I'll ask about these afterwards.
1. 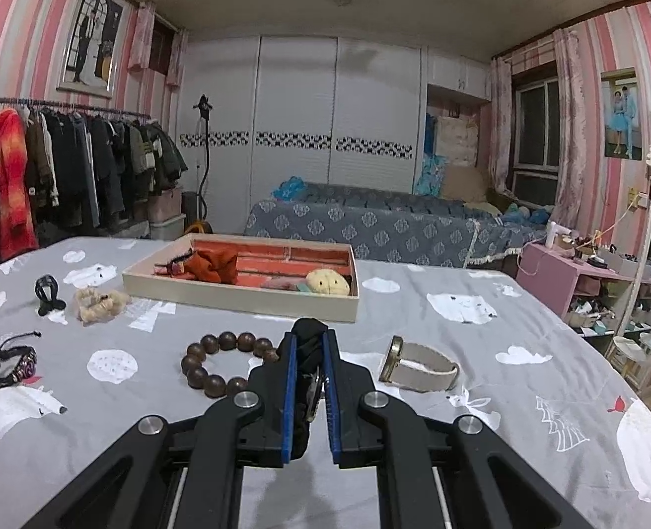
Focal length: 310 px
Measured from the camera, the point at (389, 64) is 302 centimetres away.
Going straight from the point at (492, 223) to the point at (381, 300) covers 167 centimetres.
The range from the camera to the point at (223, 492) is 4 centimetres.
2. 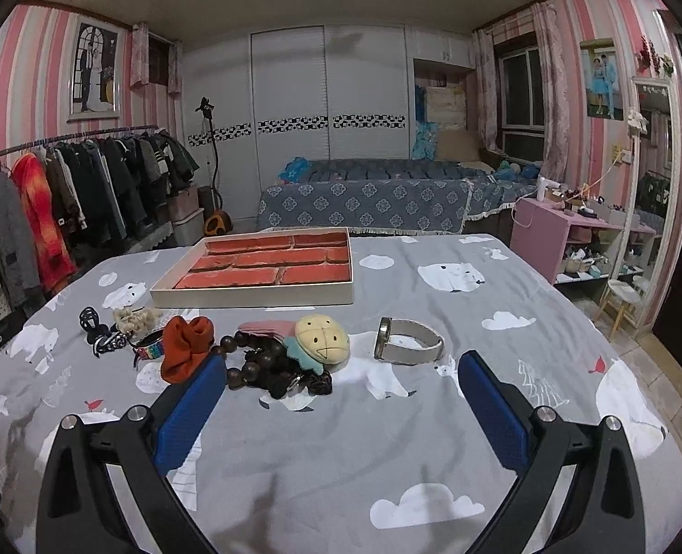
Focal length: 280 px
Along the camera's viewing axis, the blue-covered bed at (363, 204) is 158 centimetres out.
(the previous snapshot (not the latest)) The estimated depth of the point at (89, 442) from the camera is 14 centimetres.
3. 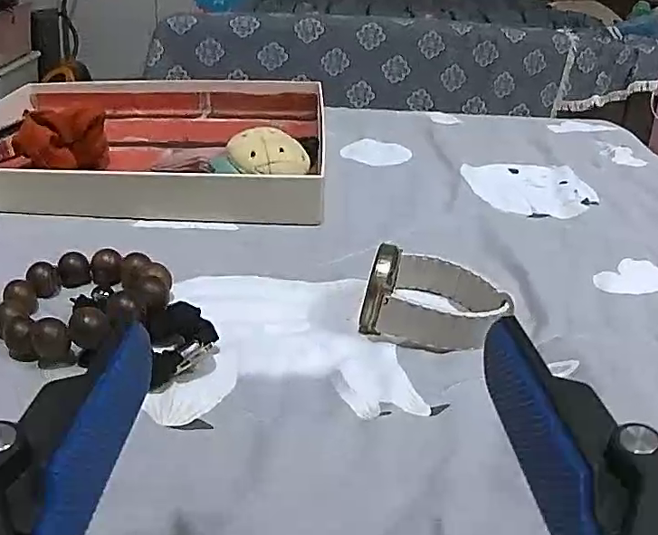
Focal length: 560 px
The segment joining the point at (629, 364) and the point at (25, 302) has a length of 30 centimetres.
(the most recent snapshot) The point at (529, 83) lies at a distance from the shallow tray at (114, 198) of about 152 centimetres.
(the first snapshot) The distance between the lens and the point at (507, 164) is 287 centimetres.
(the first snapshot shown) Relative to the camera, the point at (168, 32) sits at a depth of 252 centimetres.
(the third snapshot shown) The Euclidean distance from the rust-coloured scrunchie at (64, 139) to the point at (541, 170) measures 39 centimetres.
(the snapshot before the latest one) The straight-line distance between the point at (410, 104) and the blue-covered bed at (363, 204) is 237 centimetres.
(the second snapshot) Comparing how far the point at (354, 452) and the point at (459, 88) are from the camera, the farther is the point at (459, 88).
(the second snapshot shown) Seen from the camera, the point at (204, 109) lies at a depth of 243 centimetres.
